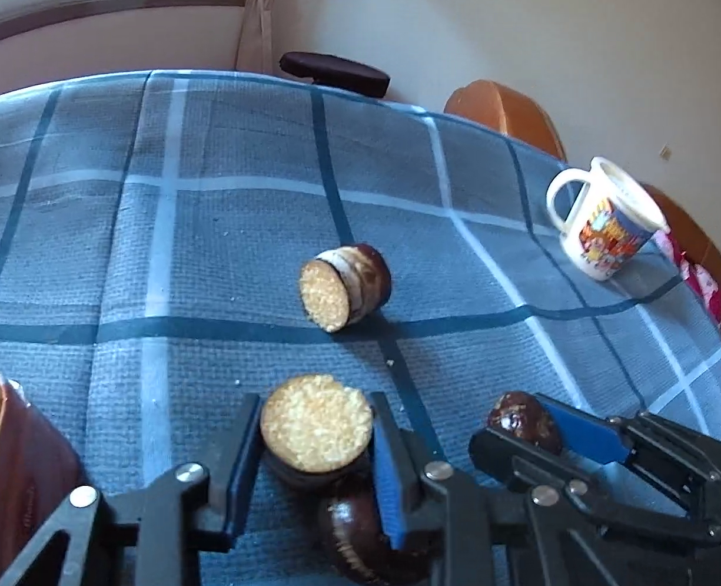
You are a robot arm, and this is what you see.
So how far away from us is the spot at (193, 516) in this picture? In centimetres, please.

The camera is 6.1 centimetres from the spot at (193, 516).

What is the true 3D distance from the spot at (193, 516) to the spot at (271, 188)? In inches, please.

About 7.4 inches, straight-line.

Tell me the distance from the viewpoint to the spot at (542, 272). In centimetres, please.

Looks like 27.6 centimetres.

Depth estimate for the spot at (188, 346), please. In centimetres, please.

The camera is 13.0 centimetres from the spot at (188, 346).

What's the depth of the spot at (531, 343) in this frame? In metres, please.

It's roughly 0.200 metres from the lens.

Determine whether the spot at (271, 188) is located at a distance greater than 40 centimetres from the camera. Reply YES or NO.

NO

